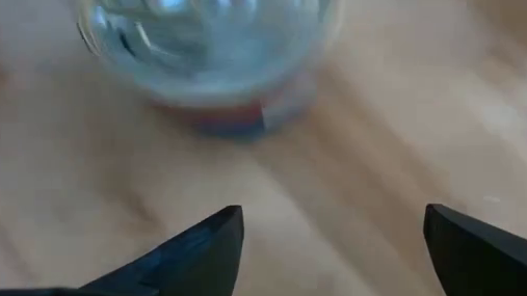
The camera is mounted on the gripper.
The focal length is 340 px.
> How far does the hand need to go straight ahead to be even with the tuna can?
1.9 centimetres
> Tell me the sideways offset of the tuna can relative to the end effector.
left 4.1 centimetres
